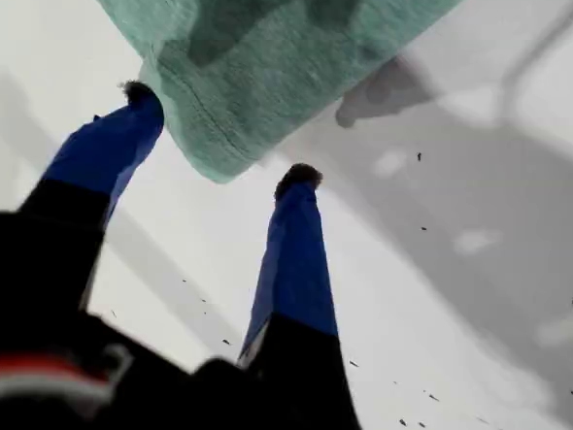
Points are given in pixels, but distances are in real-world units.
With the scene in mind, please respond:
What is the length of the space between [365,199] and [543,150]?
52mm

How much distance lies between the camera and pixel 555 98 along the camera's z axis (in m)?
0.11

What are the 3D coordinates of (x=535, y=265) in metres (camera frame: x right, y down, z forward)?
(0.072, 0.015, 0.141)

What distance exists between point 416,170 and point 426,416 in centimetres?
12.4

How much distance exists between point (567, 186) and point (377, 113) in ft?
0.17

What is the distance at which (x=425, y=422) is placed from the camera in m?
0.21

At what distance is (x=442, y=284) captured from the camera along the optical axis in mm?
161

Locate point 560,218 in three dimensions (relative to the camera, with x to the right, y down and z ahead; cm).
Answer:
(7.3, 0.1, 12.9)

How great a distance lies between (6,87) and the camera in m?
0.20

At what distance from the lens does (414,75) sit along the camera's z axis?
0.405 ft

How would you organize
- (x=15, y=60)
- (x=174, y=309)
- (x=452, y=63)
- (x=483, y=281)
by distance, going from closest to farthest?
(x=452, y=63) → (x=483, y=281) → (x=15, y=60) → (x=174, y=309)

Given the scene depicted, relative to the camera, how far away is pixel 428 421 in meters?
0.21

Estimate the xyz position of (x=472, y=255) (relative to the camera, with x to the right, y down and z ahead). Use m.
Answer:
(0.057, 0.013, 0.149)

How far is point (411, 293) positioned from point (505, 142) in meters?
0.07

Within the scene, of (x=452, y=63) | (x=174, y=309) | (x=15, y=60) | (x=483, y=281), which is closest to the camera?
(x=452, y=63)

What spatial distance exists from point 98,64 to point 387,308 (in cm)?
13.8

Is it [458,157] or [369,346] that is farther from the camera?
[369,346]

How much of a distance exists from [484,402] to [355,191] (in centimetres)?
10.1

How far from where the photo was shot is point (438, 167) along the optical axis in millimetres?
136

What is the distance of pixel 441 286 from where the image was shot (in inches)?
6.38

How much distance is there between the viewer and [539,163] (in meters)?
0.12

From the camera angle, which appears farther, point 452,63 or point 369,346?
point 369,346

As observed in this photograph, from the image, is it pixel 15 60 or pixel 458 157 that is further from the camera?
pixel 15 60
